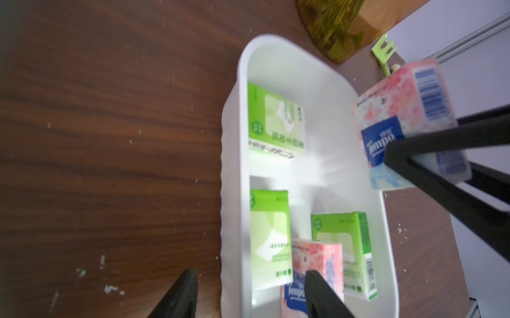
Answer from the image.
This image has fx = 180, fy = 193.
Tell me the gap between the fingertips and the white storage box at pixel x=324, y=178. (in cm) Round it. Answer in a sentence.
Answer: From the fingertips, the distance to the white storage box at pixel x=324, y=178 comes to 17 cm.
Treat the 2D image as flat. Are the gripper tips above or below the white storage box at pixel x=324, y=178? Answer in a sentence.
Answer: In the 2D image, the gripper tips are below the white storage box at pixel x=324, y=178.
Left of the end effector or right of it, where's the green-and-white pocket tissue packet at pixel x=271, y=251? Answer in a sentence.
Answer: The green-and-white pocket tissue packet at pixel x=271, y=251 lies to the gripper's right.
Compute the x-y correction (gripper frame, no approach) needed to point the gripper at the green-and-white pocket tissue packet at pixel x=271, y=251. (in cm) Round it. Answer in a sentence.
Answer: To line the gripper up with the green-and-white pocket tissue packet at pixel x=271, y=251 in its own frame, it should move 1 cm to the right and 3 cm down.
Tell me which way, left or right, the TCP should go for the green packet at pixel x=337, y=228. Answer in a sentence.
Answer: To bring the tool in line with the green packet at pixel x=337, y=228, nudge it right.
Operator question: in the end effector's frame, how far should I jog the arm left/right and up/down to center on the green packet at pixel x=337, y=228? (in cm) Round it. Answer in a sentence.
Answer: The alignment correction needed for the green packet at pixel x=337, y=228 in the tool frame is 8 cm to the right and 4 cm down.
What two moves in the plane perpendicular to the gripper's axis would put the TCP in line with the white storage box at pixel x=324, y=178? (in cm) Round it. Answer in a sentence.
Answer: The in-plane displacement from the gripper axis to the white storage box at pixel x=324, y=178 amounts to 9 cm to the right and 2 cm down.
